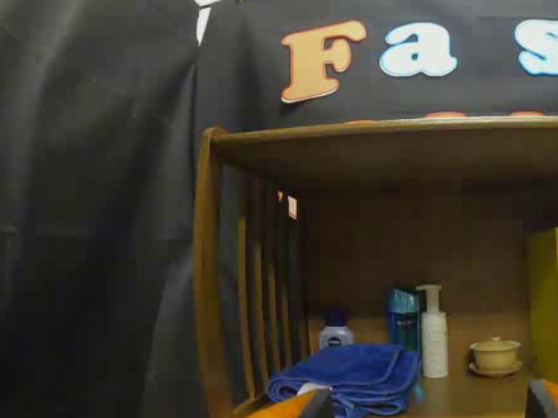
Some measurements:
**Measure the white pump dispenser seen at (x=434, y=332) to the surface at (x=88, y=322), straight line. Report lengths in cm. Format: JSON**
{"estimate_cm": 74.8}

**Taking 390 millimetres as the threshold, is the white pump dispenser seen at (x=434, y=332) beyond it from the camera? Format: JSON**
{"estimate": true}

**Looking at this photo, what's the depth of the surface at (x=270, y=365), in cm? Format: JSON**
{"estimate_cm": 59.7}

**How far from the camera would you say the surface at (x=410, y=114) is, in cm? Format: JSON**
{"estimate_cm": 120.5}

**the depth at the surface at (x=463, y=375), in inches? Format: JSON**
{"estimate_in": 24.3}

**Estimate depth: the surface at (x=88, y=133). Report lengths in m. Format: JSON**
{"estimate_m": 0.925}

